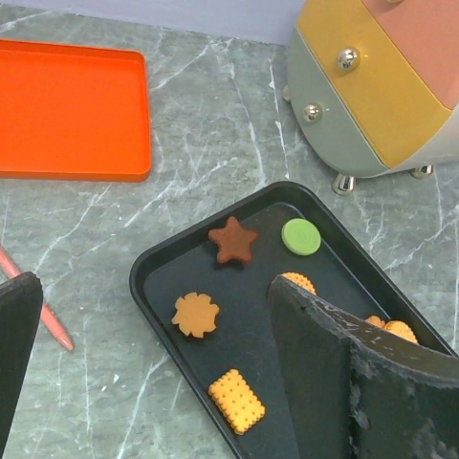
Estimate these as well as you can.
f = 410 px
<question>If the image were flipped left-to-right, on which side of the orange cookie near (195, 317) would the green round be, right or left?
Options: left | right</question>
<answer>left</answer>
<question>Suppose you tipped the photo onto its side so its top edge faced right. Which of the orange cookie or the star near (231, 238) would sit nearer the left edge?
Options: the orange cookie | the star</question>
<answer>the orange cookie</answer>
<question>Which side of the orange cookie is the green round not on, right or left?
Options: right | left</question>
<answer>left</answer>
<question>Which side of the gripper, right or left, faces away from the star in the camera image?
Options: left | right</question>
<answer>left</answer>
